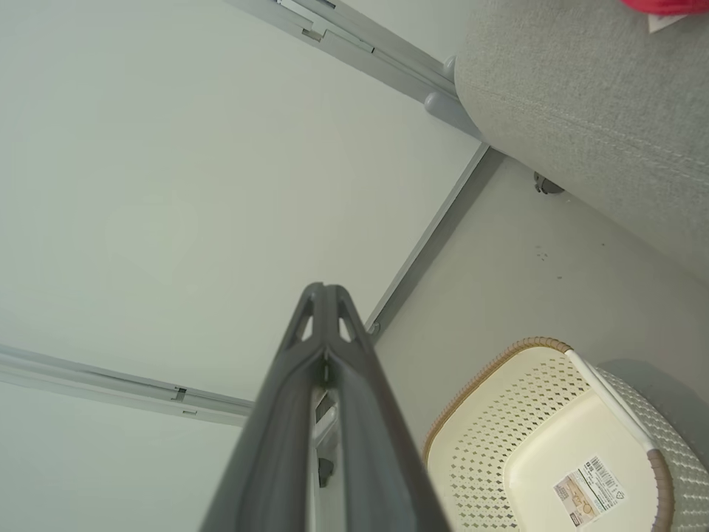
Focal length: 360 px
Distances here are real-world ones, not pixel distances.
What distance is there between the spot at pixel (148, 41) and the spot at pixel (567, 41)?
25.4 inches.
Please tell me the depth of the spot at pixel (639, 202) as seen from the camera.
9.7 inches.
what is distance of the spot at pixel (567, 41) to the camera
11.0 inches.
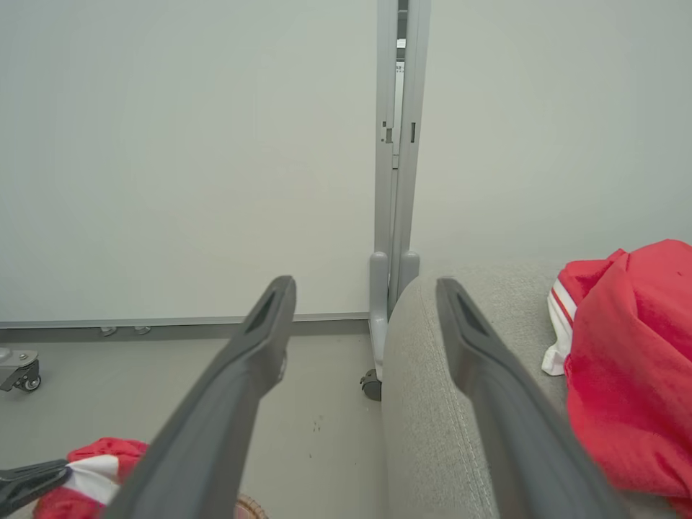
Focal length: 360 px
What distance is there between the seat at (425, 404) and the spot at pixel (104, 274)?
29.6 inches.
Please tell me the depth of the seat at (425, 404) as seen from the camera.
12.9 inches.
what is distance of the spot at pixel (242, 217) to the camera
28.3 inches.
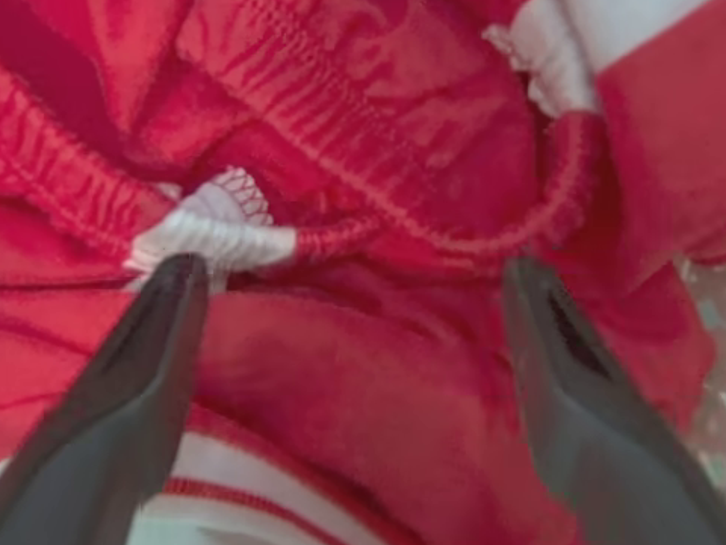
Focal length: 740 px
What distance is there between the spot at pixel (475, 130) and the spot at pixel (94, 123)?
2.6 inches.
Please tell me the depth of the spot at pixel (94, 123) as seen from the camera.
4.8 inches.
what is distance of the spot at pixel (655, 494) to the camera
2.9 inches.
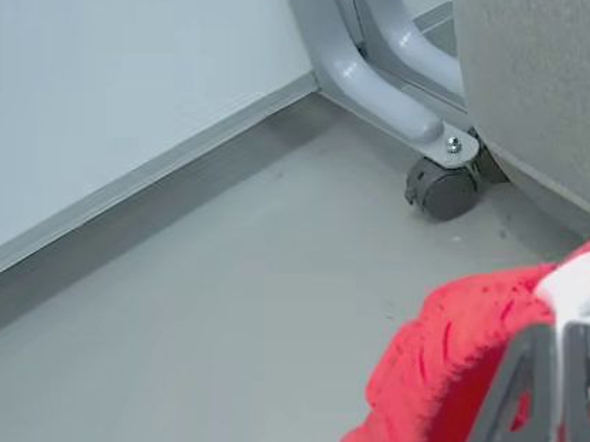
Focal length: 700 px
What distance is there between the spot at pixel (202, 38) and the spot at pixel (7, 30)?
5.6 inches.
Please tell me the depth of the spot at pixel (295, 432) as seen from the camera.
20.8 inches.
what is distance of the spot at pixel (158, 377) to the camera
24.0 inches.
